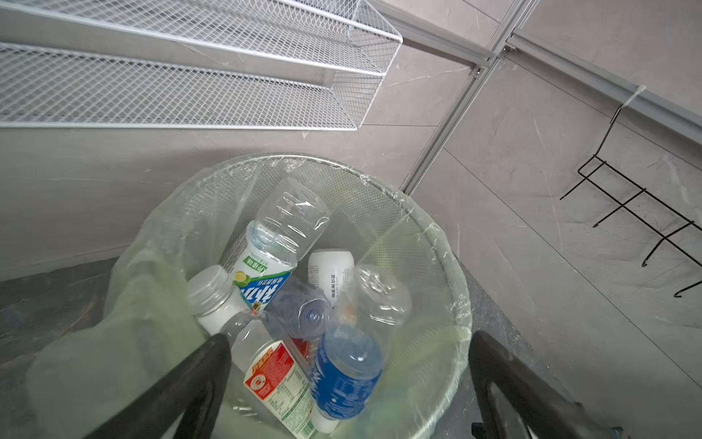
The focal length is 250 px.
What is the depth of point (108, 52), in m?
0.255
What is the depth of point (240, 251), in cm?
24.7
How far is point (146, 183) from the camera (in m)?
0.383
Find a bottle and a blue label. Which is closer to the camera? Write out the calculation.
Bottle: at (264, 249), depth ≈ 24.7 cm
Blue label: at (340, 394), depth ≈ 21.6 cm
Depths: 21.6 < 24.7
Closer: blue label
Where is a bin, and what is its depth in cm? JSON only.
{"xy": [96, 368], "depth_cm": 11.7}
